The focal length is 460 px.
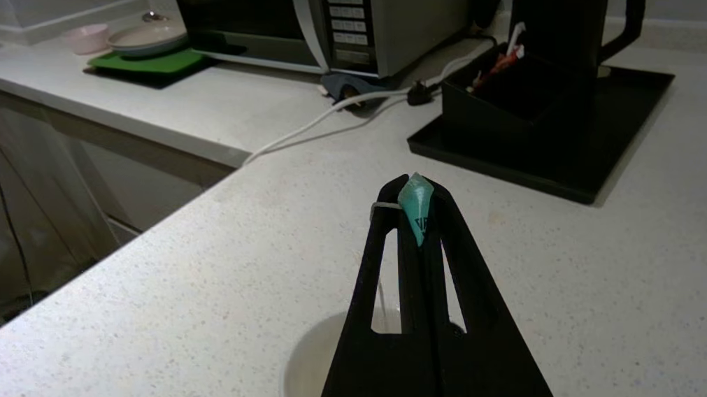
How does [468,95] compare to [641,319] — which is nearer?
[641,319]

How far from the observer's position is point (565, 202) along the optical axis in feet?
1.58

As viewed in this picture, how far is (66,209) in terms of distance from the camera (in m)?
1.55

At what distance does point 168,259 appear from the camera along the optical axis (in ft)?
1.61

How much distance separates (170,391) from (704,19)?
94.3 centimetres

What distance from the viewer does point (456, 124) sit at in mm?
566

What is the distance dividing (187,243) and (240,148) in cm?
21.1

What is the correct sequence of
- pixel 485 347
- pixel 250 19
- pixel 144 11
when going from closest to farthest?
pixel 485 347
pixel 250 19
pixel 144 11

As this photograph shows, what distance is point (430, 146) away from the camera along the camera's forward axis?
577 mm

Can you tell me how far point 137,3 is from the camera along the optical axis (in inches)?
62.29

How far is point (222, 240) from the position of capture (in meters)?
0.51

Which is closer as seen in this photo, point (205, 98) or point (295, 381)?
point (295, 381)

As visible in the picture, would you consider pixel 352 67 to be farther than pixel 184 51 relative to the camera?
No

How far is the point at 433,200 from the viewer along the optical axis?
107 mm

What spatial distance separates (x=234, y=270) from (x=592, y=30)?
55.5 centimetres

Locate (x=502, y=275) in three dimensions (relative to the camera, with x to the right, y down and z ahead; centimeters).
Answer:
(13.7, 7.0, 41.2)

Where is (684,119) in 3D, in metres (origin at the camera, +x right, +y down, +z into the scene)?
(0.438, -0.104, 0.584)

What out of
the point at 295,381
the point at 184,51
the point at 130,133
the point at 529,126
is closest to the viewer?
the point at 295,381

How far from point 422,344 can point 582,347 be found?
1.061 feet

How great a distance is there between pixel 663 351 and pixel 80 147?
124.2 cm

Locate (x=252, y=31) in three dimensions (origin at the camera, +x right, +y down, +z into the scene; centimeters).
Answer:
(-18.4, -30.6, 85.9)

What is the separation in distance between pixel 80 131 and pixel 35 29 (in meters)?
0.52

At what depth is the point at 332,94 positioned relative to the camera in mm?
778
